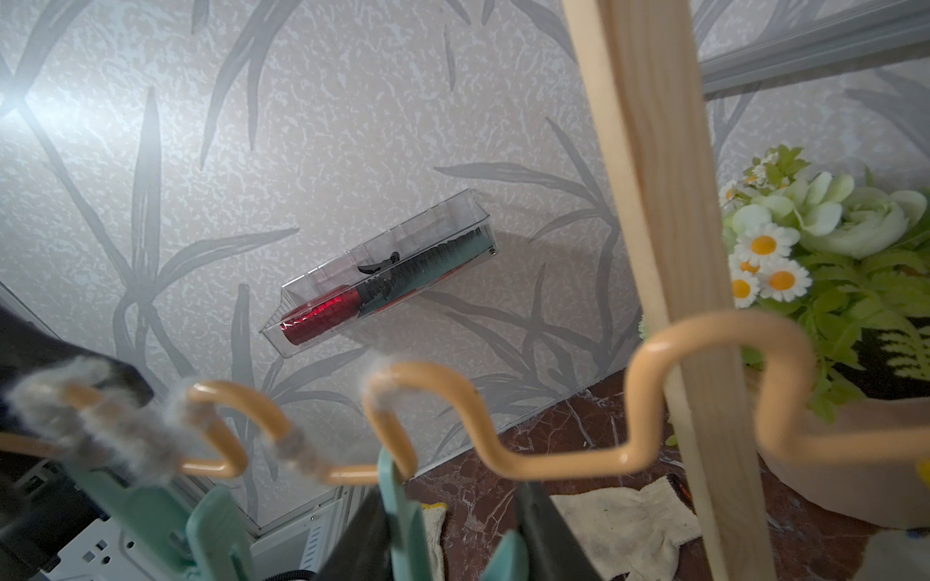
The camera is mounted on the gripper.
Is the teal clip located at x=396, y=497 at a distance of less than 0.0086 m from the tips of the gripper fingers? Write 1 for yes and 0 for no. 0
